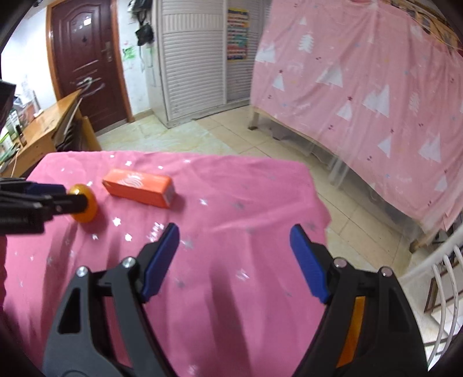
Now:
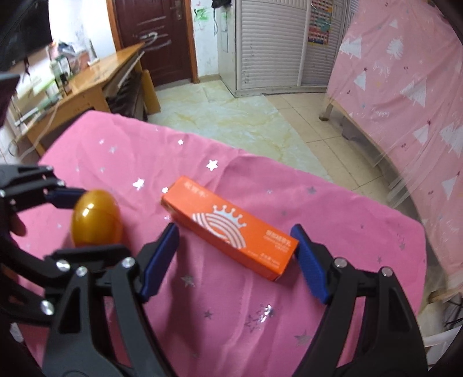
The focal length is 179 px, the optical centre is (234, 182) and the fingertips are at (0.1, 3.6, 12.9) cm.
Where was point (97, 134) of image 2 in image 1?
[57, 166]
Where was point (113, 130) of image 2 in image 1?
[69, 160]
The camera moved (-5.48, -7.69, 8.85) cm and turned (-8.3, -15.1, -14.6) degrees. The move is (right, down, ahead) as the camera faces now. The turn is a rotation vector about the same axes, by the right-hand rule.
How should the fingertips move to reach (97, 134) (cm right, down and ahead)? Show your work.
In image 1: (57, 166)
Lens distortion: too large to triangulate
Depth by eye ~ 20.3 cm
Right of the camera ~ -20.6 cm
Down from the camera ~ -7.3 cm
From the fingertips = (right, down, depth) - fingertips = (-20.6, -7.3, 20.3) - (0.1, 3.6, 12.9) = (-20.7, -10.9, 7.4) cm
Between the fingers? no
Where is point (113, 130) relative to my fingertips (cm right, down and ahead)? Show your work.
In image 1: (69, 160)
Lens distortion: too large to triangulate
Depth by eye ~ 20.4 cm
Right of the camera ~ -17.2 cm
Down from the camera ~ -7.5 cm
From the fingertips = (right, down, depth) - fingertips = (-17.2, -7.5, 20.4) - (0.1, 3.6, 12.9) = (-17.3, -11.1, 7.5) cm
Between the fingers? no
